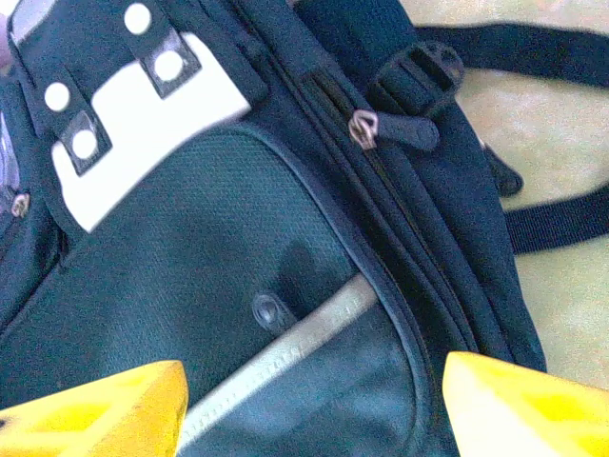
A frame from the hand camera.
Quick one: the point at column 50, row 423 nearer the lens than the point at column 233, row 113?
Yes.

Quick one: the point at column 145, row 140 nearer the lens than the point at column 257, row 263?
No.

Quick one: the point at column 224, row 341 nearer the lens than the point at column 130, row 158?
Yes.

